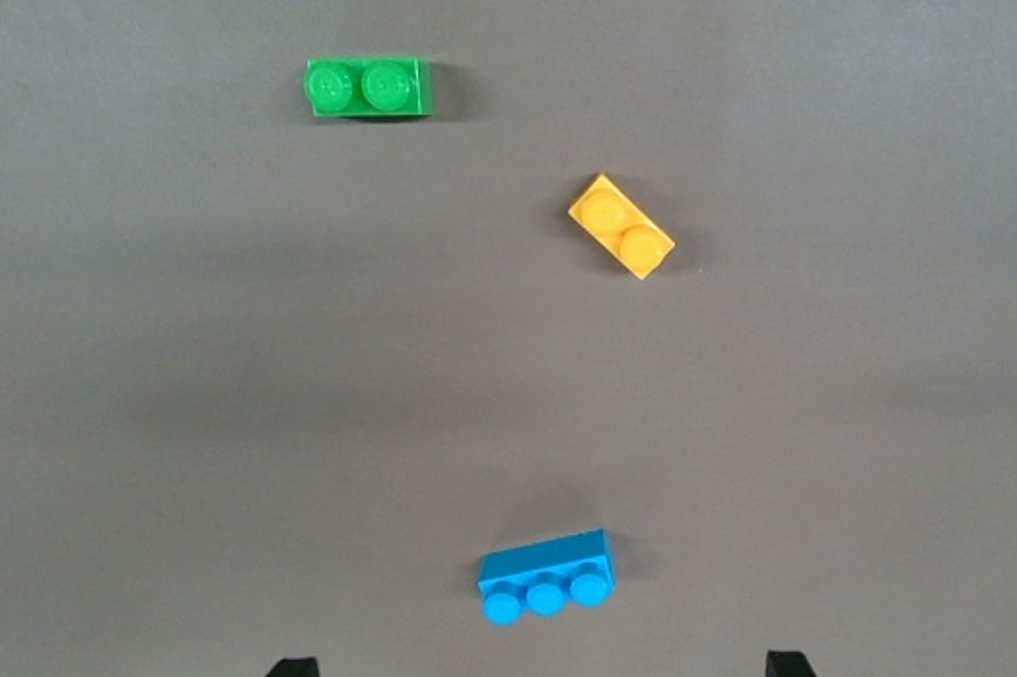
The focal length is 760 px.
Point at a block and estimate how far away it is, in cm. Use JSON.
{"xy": [603, 211], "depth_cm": 44.9}
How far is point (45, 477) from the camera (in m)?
0.545
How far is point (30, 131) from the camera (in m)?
0.466
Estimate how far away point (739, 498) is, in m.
0.563
